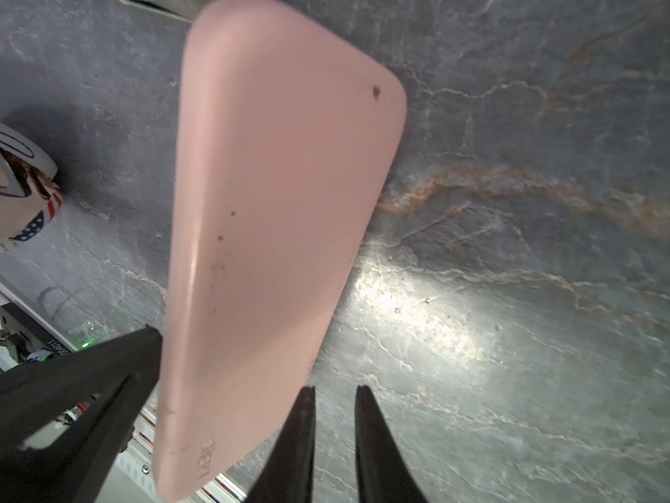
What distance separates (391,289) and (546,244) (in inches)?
2.45

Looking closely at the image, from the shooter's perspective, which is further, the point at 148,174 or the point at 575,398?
the point at 148,174

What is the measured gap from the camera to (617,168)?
3.67 inches

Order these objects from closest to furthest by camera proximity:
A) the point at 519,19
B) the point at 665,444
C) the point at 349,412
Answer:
the point at 519,19 < the point at 665,444 < the point at 349,412

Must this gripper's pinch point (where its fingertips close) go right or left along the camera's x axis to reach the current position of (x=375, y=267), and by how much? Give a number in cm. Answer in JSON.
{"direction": "right", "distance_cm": 2.0}

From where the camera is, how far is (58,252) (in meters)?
0.234

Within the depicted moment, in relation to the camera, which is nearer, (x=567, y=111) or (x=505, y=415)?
(x=567, y=111)

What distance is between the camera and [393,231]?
4.95 inches

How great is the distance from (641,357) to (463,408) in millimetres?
70

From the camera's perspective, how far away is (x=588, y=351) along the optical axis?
113mm

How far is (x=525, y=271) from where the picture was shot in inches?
4.41

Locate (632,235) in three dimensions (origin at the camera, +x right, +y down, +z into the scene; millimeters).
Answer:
(101, -5, 97)

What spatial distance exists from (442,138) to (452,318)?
0.072 m

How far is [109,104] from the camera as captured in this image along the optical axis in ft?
0.535

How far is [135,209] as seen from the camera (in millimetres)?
182

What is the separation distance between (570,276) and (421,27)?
0.102 meters

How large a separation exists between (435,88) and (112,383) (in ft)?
0.546

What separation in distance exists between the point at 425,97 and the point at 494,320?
9.0cm

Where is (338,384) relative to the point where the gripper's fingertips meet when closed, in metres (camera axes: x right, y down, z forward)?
(0.003, 0.023, 0.068)

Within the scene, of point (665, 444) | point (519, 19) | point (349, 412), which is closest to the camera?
point (519, 19)

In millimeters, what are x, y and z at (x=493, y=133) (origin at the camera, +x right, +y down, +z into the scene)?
(57, -40, 102)

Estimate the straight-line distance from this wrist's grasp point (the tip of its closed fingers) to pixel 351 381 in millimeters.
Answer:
67

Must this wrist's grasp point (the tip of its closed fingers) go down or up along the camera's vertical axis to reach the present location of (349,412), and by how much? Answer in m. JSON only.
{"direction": "down", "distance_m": 0.040}

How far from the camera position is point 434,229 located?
0.392 feet

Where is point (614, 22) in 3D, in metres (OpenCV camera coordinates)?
(0.083, -0.064, 0.083)

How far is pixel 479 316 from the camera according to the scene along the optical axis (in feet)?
0.406

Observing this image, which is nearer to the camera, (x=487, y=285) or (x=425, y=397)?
(x=487, y=285)
